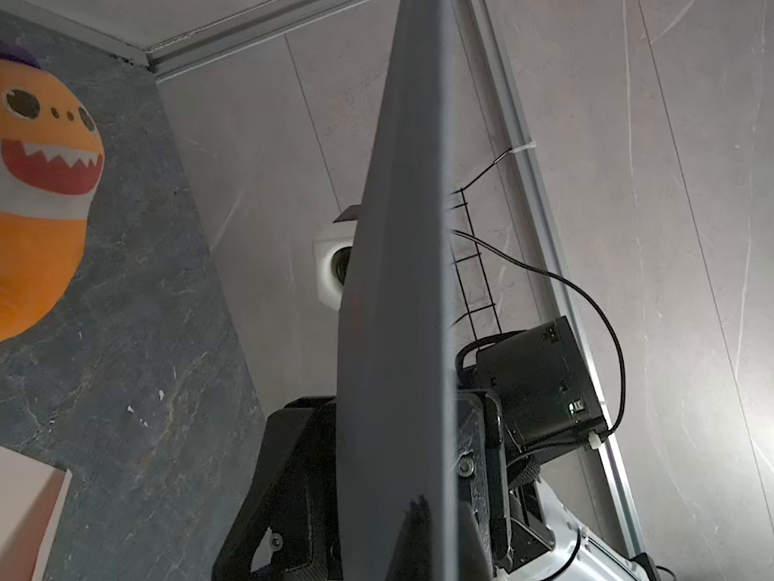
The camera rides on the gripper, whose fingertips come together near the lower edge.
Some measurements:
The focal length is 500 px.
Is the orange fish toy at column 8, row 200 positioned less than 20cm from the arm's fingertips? No
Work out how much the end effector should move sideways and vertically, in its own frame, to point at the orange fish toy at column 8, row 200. 31.9cm left; 4.6cm down
